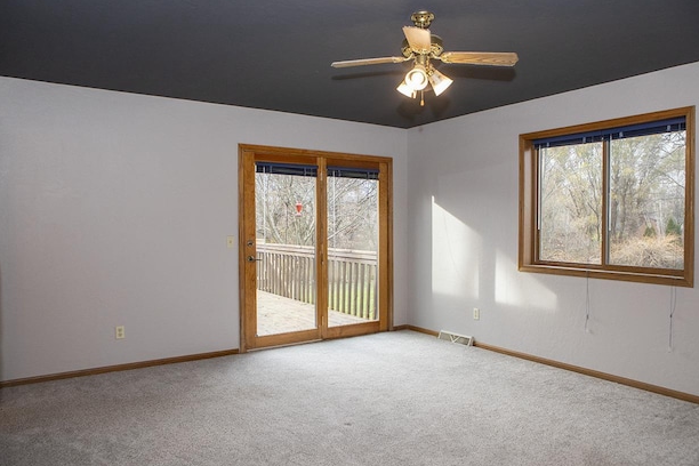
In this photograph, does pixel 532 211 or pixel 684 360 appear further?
pixel 532 211

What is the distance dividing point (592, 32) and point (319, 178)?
9.71ft

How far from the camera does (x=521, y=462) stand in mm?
2698

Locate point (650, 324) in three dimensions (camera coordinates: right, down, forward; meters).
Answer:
(2.21, 0.68, 3.81)

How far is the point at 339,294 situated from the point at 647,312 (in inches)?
113

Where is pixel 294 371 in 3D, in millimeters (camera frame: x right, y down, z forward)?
(-456, 1141, 4243)

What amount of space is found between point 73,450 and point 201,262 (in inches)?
81.9

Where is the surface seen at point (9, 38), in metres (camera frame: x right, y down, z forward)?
(-2.01, -1.15, 3.03)

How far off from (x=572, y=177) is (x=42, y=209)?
4341mm

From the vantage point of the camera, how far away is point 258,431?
121 inches

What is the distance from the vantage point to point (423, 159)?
574 cm

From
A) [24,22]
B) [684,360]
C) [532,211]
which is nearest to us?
[24,22]

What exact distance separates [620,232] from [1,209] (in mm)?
4778

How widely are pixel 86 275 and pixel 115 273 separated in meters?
0.22

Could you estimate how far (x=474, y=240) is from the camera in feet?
16.9

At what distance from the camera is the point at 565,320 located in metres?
4.37

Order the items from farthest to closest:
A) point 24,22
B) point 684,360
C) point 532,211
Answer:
point 532,211, point 684,360, point 24,22

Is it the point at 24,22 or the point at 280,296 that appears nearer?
the point at 24,22

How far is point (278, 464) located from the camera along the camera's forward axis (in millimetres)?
2656

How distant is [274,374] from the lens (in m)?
4.18

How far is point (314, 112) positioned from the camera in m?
5.06

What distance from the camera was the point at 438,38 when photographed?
2.67m

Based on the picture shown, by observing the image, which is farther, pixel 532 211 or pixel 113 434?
pixel 532 211
